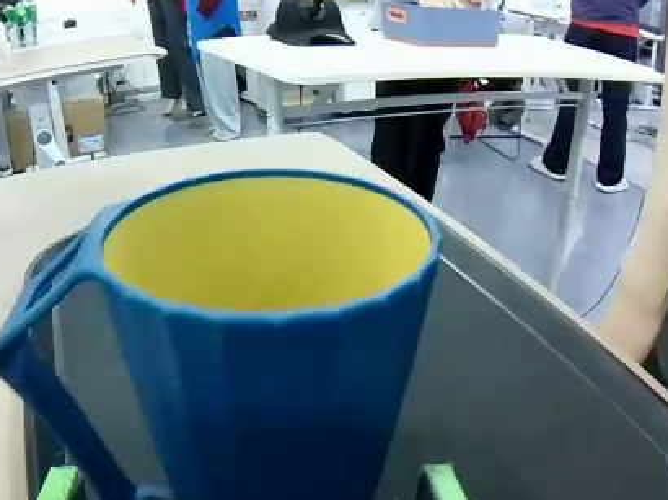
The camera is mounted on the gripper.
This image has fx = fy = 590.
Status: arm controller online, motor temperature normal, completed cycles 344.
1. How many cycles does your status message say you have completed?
The status message says I have completed 344 cycles.
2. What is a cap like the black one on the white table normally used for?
It is worn on the head, often to shade the eyes from the sun.
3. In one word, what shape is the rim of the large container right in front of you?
Round
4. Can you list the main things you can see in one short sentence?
I can see a blue mug with a yellow inside, a dark tray, tables, a black cap, a bin on a table, cardboard boxes and some people.
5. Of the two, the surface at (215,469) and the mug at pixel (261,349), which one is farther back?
The surface at (215,469)
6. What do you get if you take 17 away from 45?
You get 28.
